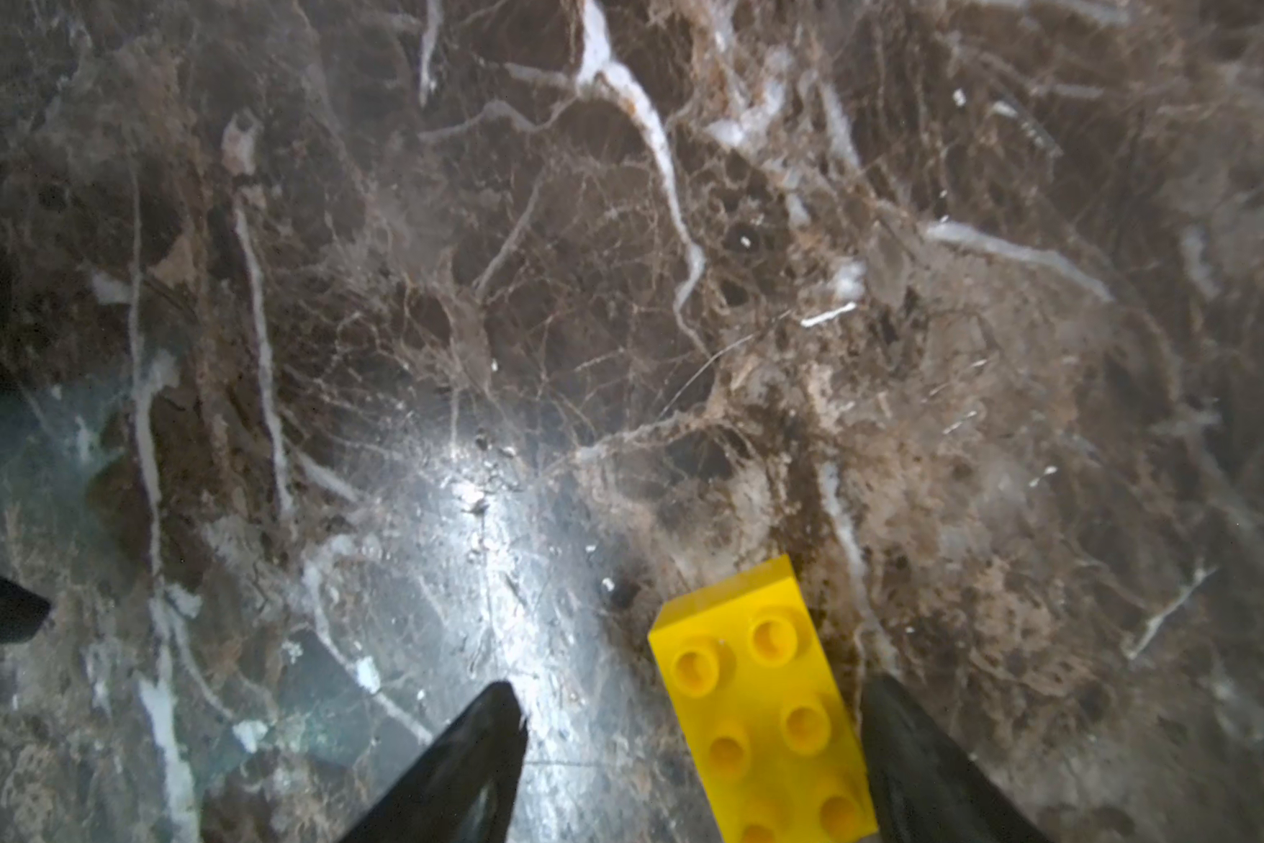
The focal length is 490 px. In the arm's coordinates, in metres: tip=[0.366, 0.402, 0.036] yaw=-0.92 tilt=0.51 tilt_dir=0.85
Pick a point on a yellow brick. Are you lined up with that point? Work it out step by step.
Yellow brick: at (764, 718)
Going straight down, the gripper lands at: (692, 707)
Gap right in the picture ≈ 0.014 m
Gap up in the picture ≈ 0.000 m
Picture right, in the arm's axes = (cos(yaw), sin(yaw)) = (cos(-0.92), sin(-0.92)) = (0.606, -0.796)
Picture up, in the arm's axes = (-sin(yaw), cos(yaw)) = (0.796, 0.606)
Move = gap right × picture right + gap up × picture up = 0.014 × (0.606, -0.796) + 0.000 × (0.796, 0.606) = (0.008, -0.011) m
Target = tip + move = (0.366, 0.402) + (0.008, -0.011) = (0.374, 0.391) m
Length of the move = √(0.008² + (-0.011)²) = 0.014 m
Lined up (within 0.02 m)? 0.014 < 0.02, so yes
